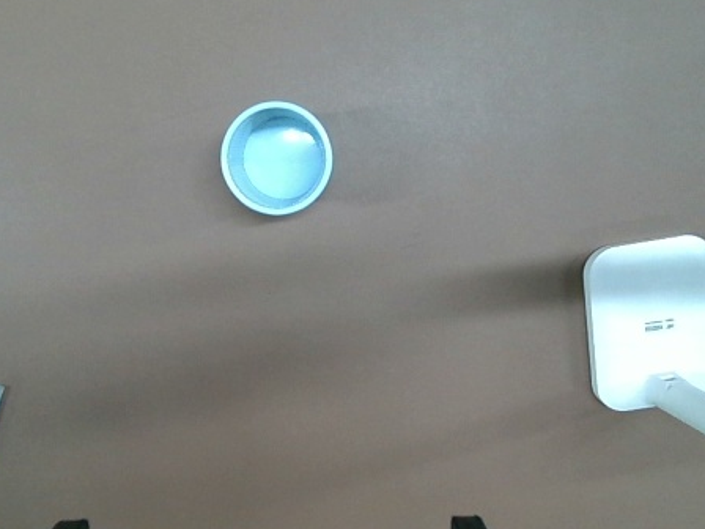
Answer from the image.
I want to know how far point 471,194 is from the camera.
602 millimetres.
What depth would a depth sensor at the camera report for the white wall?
I don't see a white wall.
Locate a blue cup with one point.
276,159
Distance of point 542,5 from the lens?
580 millimetres.
